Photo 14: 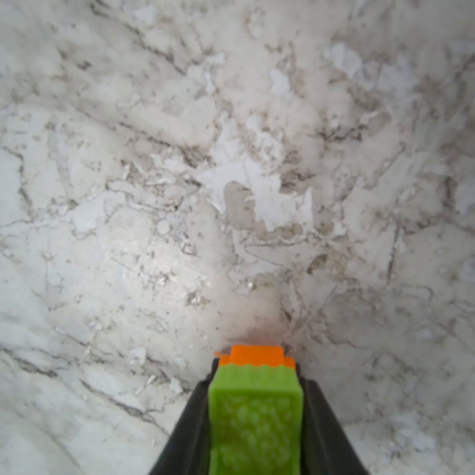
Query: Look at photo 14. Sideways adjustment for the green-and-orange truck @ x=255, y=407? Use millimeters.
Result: Right by 1 millimeter.
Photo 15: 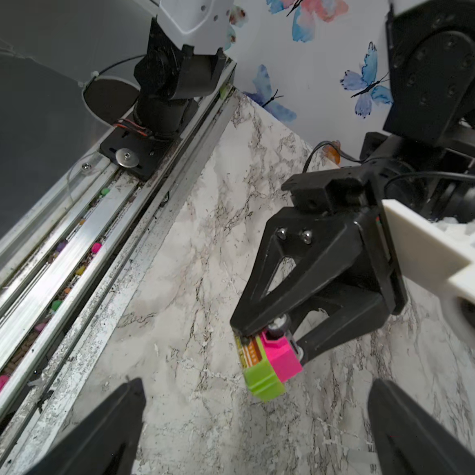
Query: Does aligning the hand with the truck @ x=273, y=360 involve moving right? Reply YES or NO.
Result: YES.
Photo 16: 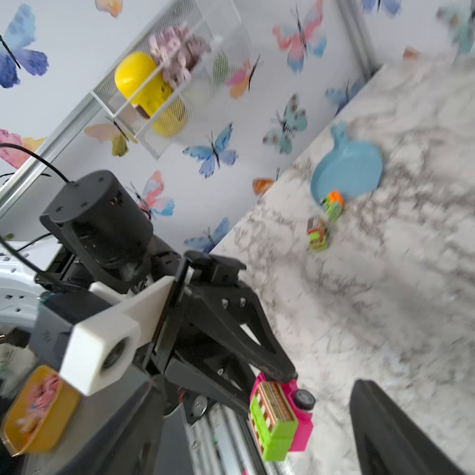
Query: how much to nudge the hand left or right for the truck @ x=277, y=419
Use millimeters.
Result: Right by 14 millimeters.
